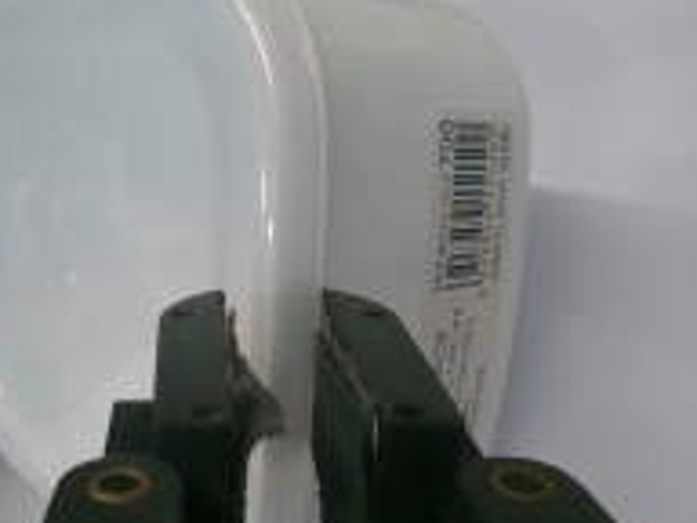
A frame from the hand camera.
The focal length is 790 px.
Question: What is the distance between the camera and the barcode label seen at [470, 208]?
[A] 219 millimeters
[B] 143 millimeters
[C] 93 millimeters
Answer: [B]

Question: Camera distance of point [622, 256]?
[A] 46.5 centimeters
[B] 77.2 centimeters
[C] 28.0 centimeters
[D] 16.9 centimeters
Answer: [D]

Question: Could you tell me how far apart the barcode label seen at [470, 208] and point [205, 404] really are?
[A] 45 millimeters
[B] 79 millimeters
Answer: [B]

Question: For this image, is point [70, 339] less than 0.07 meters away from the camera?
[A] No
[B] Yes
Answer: [A]

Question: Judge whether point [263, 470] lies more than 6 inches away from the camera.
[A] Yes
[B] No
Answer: [B]

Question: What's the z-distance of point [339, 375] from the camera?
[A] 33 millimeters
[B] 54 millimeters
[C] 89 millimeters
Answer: [C]

